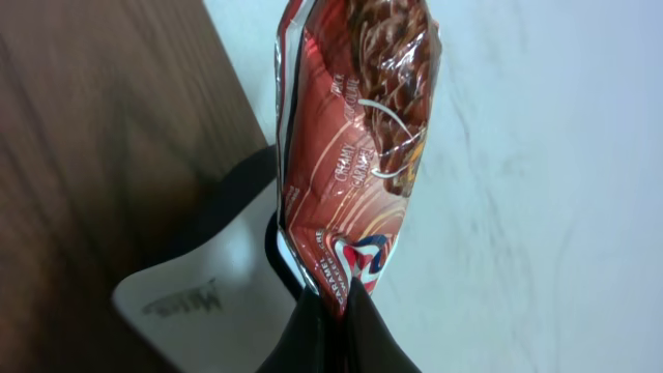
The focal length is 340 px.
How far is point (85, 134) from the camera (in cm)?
13.7
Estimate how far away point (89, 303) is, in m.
0.124
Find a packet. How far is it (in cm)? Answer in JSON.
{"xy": [359, 47], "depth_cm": 7.2}
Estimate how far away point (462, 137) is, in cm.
20.6
